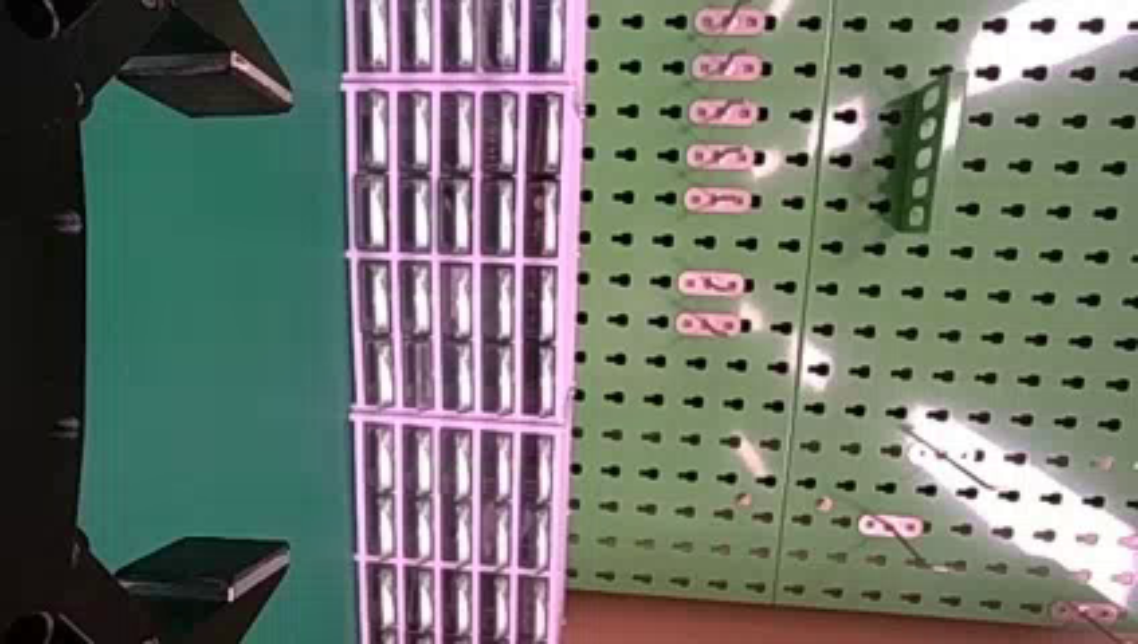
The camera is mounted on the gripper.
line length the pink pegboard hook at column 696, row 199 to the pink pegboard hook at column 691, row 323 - 148 mm
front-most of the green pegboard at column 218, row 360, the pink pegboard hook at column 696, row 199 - The green pegboard
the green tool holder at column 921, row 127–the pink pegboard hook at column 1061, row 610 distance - 634 mm
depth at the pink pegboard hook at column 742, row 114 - 667 mm
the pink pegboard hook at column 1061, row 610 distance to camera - 727 mm
